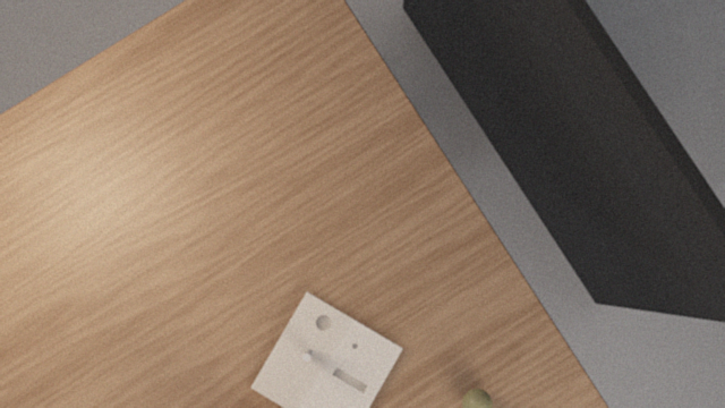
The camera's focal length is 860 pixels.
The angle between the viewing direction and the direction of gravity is 4°.
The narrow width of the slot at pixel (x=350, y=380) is 1.2 centimetres.
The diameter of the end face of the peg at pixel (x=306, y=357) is 1.0 centimetres.
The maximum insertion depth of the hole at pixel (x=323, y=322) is 0.8 centimetres.
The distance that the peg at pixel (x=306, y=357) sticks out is 6.1 centimetres.
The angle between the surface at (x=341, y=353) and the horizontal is 0°.
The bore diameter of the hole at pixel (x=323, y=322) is 2.1 centimetres.
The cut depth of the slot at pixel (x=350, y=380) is 0.7 centimetres.
